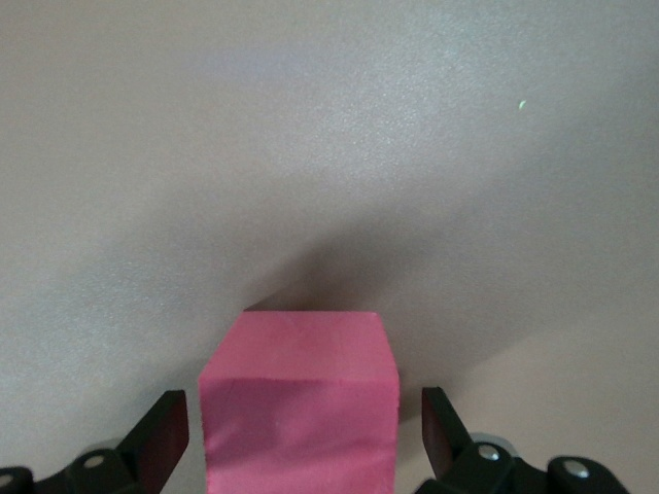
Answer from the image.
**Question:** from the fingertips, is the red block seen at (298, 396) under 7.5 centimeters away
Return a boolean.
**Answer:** true

